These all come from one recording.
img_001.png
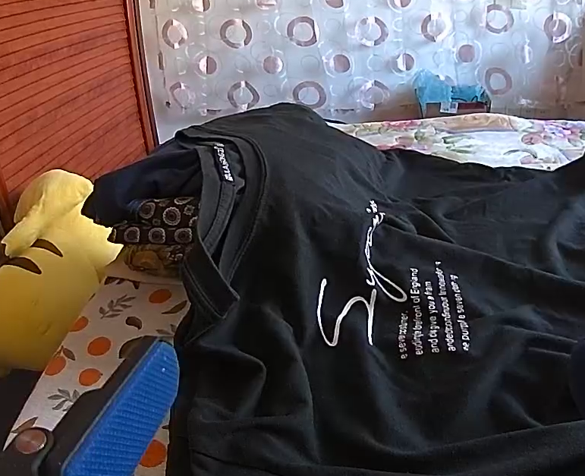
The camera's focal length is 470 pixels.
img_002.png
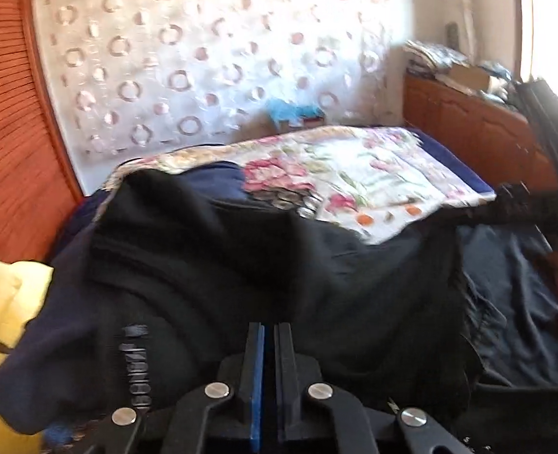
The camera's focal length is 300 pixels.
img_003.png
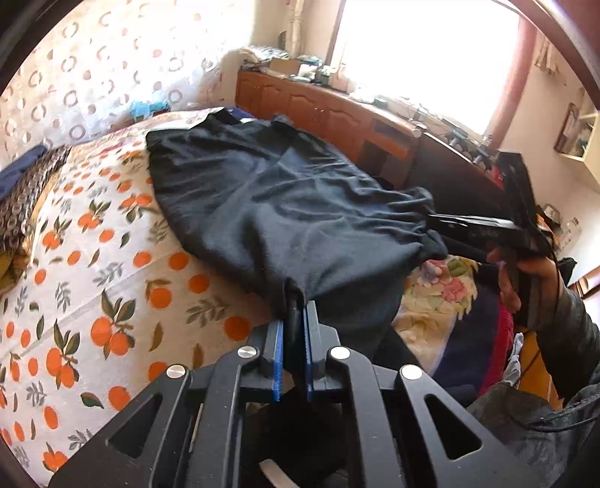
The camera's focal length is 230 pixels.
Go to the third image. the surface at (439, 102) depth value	4 ft.
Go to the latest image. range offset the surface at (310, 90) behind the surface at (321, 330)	4 ft.
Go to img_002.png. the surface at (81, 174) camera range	6 ft.
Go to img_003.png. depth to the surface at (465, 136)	3 ft.
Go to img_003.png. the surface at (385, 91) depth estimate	4 ft.
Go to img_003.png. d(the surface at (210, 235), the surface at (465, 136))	5 ft.
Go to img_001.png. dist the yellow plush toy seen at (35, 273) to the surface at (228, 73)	6 ft.
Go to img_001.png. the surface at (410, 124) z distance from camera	5 ft.
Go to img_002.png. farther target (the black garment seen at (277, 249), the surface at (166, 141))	The surface at (166, 141).
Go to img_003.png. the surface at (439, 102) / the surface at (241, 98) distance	6 ft.
